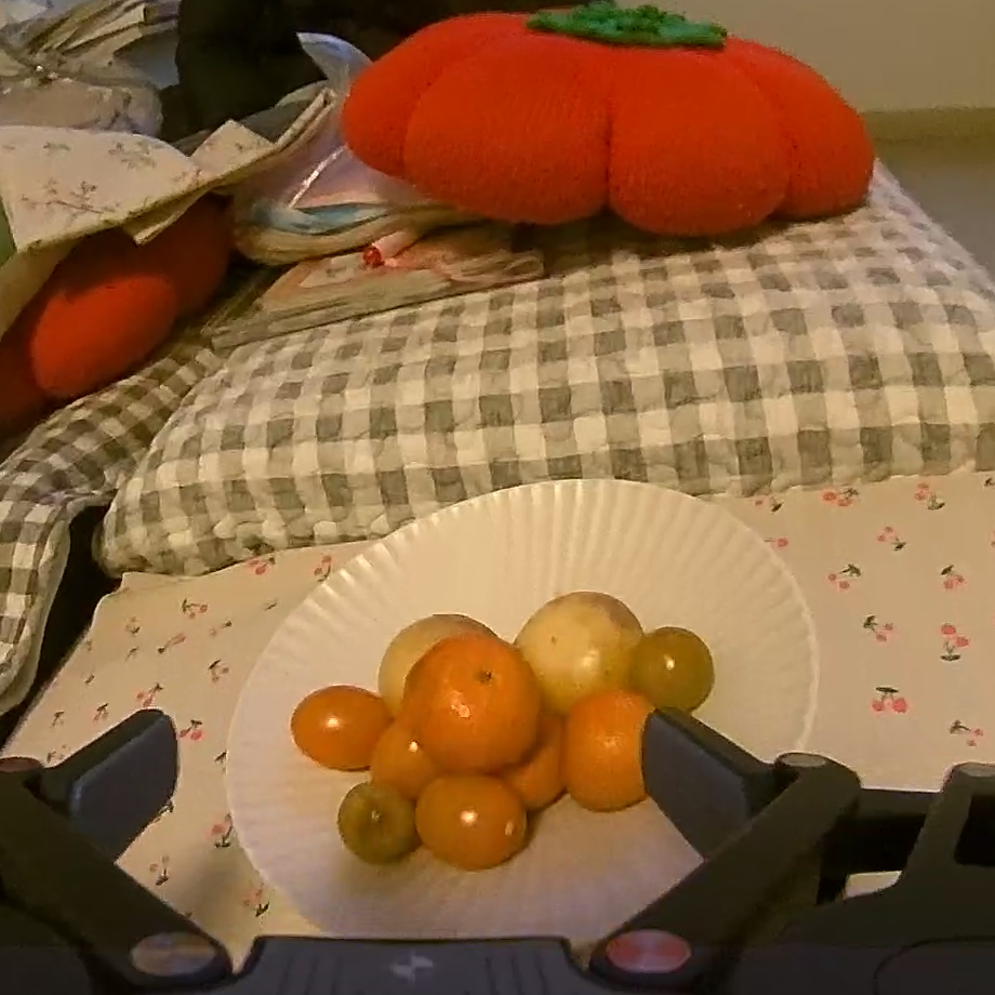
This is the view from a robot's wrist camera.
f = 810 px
Q: Hey, can you tell me if the biggest orange fruit at (x=472, y=697) is wider than 8 centimetres?
A) No
B) Yes
A: A
Q: Horizontally in the image, is the red tomato-shaped cushion at (x=671, y=121) on the left or the right of the biggest orange fruit at (x=472, y=697)?
A) left
B) right
A: B
Q: With the camera as the reference point, is the red tomato-shaped cushion at (x=671, y=121) closer or farther than the biggest orange fruit at (x=472, y=697)?
A) closer
B) farther
A: B
Q: What depth direction, closer to the camera or farther from it, takes the white paper plate at (x=508, y=551) to the biggest orange fruit at (x=472, y=697)?
A) closer
B) farther
A: A
Q: If the red tomato-shaped cushion at (x=671, y=121) were slid to the white paper plate at (x=508, y=551), which way would it move in the image, down or up?
A) up
B) down
A: B
Q: In this photo, with respect to the white paper plate at (x=508, y=551), does the red tomato-shaped cushion at (x=671, y=121) appear left or right?
A) right
B) left
A: A
